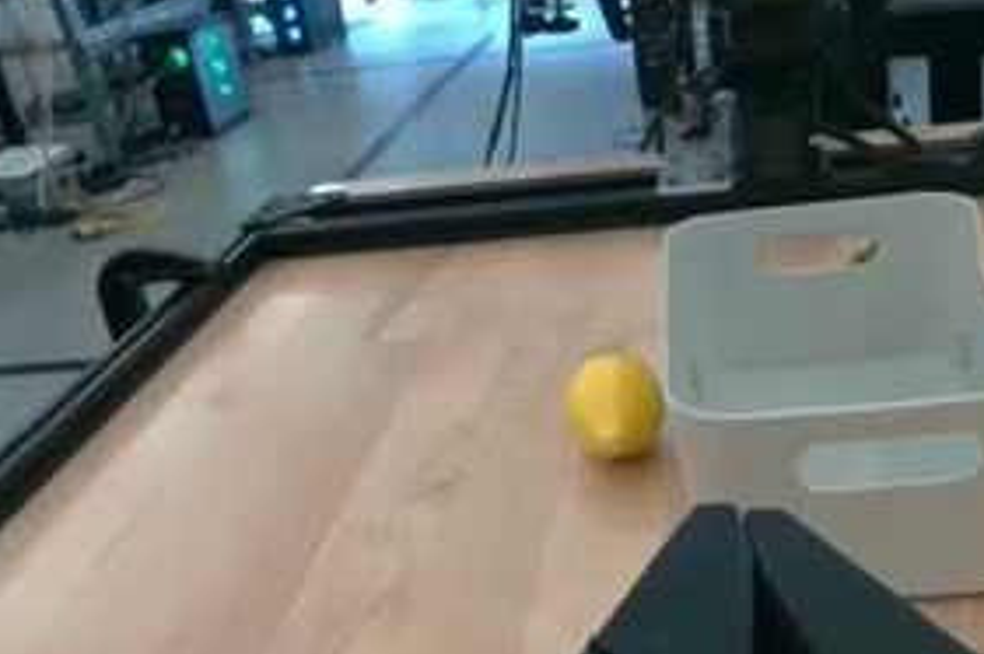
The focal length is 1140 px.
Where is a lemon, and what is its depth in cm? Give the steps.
Position in the image: (614, 400)
Opposite edges: (612, 354), (612, 459)
Apparent size = 459 - 354 = 105 px
Real size ≈ 4.5 cm
Distance from the camera = focal length * real size / apparent size = 1140 * 4.5 / 105 = 48.9 cm
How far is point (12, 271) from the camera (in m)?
3.587
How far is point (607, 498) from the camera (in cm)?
46.9
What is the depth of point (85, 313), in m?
3.199
